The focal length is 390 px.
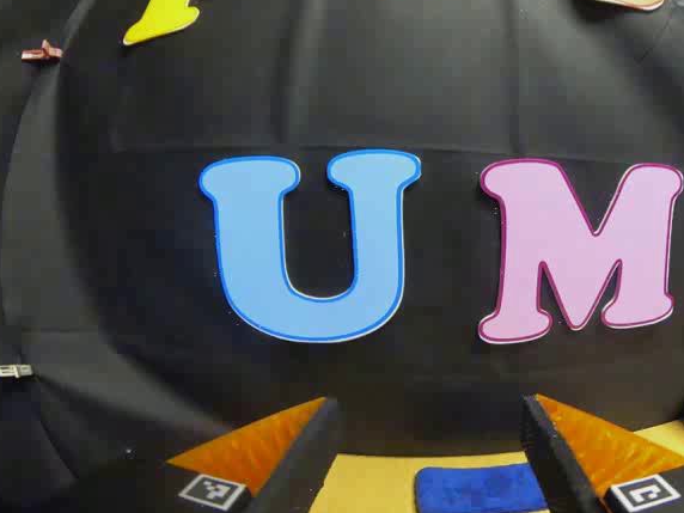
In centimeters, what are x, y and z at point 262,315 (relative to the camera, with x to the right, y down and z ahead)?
(-12.1, 9.9, 56.7)

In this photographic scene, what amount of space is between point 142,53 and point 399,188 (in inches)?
22.76

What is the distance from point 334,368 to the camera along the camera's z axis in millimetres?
579

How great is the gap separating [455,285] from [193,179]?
1.413 ft

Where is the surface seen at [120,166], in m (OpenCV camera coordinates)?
(-0.405, -0.163, 0.587)

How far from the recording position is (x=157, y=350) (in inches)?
25.11

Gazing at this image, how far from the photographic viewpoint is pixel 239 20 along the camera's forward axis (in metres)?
0.529

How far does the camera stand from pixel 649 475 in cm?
6.0

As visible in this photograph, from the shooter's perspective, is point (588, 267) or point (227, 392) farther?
point (227, 392)

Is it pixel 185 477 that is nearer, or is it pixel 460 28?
pixel 185 477

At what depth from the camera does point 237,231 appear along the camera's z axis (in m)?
0.553

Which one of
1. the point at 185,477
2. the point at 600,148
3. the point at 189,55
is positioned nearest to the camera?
the point at 185,477

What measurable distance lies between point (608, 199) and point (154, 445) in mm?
1035

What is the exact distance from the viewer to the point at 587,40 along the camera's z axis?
0.434 m

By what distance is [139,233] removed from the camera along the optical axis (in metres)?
0.597

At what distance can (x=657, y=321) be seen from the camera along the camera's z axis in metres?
0.479

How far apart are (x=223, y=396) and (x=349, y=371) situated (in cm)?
25.5

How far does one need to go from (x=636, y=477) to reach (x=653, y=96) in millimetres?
665

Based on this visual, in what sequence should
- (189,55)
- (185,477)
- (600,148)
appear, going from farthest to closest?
(189,55) → (600,148) → (185,477)

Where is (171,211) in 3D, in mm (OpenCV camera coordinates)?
(-278, -75, 578)

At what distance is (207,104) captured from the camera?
0.547 metres

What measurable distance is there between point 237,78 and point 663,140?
69.6cm
